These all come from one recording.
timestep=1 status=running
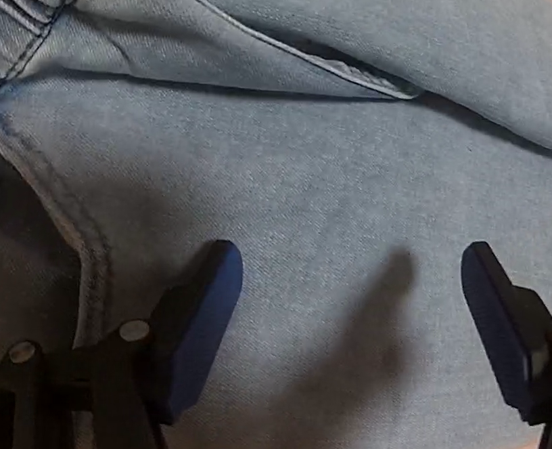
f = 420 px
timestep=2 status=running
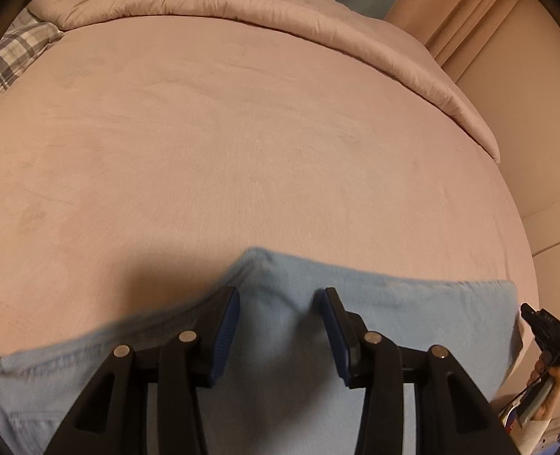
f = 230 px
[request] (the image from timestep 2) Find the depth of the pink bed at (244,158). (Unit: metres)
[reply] It's roughly 0.175 m from the lens.
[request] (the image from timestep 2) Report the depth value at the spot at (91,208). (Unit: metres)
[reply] Roughly 0.119 m.
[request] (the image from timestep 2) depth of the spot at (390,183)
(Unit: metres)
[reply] Roughly 0.224 m from the viewpoint.
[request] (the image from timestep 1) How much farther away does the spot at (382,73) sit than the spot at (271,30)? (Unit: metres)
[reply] Something like 0.023 m.
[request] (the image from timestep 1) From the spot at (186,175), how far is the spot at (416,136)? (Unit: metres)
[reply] About 0.092 m, straight-line.
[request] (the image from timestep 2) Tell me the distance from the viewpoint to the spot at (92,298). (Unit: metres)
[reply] It's 0.098 m away.
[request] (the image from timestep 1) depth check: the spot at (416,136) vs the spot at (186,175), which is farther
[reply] the spot at (416,136)
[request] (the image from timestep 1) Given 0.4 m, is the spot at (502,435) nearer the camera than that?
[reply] Yes.
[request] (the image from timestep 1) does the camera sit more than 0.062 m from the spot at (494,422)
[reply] Yes.
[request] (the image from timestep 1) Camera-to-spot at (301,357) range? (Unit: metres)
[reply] I'd estimate 0.128 m.
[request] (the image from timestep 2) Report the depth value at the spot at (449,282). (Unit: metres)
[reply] About 0.188 m.
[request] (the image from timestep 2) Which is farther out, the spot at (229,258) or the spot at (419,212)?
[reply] The spot at (419,212) is deeper.
